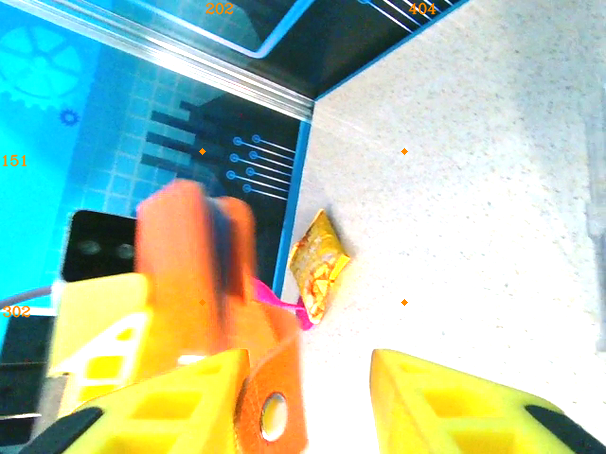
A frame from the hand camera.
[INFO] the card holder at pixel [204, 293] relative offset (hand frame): 28 millimetres to the left; 15 millimetres up; 11 millimetres forward.
